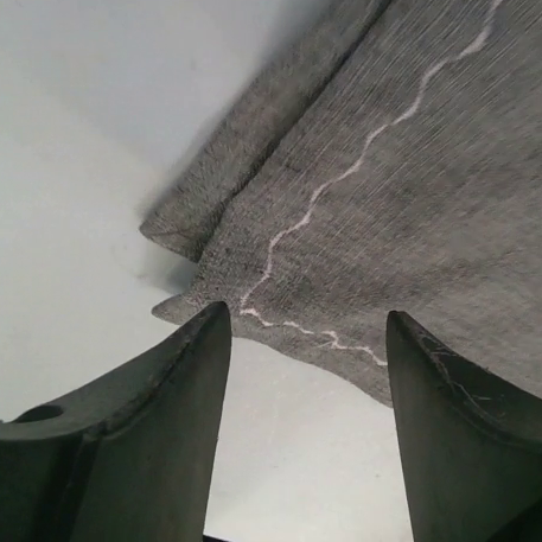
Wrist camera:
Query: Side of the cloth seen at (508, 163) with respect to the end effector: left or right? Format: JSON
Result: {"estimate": "right"}
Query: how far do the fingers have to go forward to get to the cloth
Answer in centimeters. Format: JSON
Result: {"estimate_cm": 4.0}
